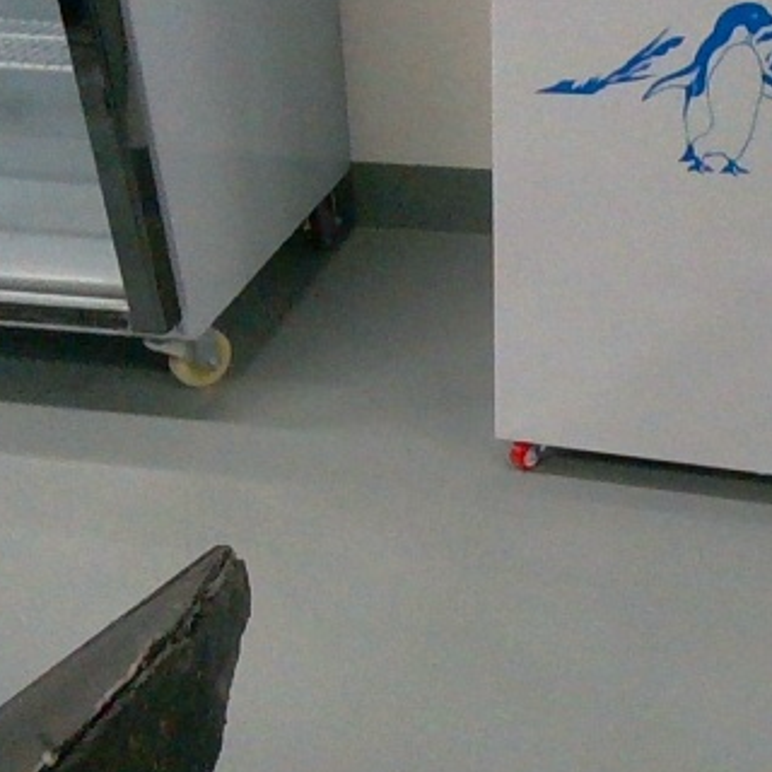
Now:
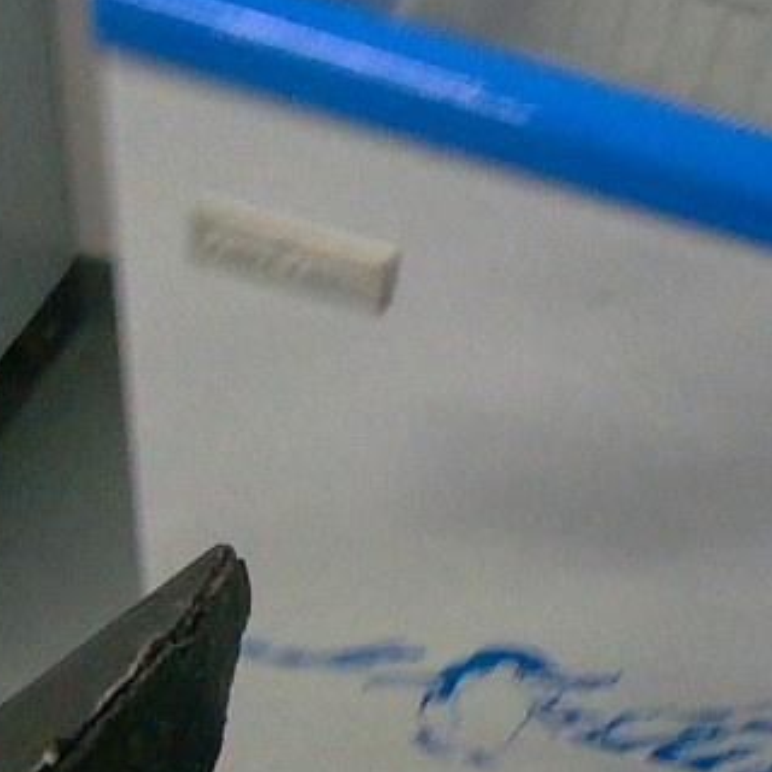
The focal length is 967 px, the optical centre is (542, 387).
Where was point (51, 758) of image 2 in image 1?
on the gripper
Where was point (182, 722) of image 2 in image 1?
on the gripper
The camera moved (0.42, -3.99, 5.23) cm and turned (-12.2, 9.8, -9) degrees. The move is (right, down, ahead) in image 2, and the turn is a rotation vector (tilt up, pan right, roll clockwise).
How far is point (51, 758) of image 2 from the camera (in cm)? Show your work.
Match in image 1: it moves with the camera, so can't triangulate
Depth: about 6.8 cm
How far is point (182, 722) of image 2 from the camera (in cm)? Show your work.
Match in image 1: it moves with the camera, so can't triangulate
Depth: about 8.4 cm
